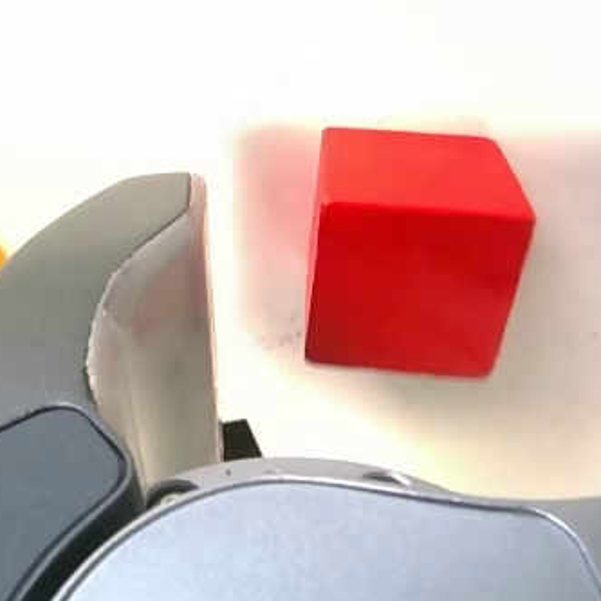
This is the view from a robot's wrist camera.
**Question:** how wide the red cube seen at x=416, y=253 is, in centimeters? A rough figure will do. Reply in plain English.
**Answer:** 4 cm, roughly.

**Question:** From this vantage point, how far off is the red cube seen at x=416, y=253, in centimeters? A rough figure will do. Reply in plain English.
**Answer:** Estimated at 14 cm.

